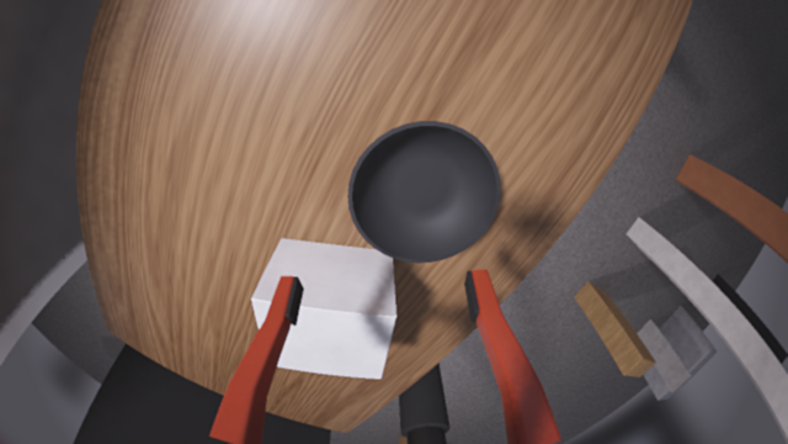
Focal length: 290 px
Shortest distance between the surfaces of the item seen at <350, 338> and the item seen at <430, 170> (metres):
0.013 m
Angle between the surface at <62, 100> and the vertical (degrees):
0°
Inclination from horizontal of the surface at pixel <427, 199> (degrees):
0°
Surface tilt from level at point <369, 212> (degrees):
53°
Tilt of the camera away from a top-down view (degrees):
29°
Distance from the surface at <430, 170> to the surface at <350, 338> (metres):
0.133 m
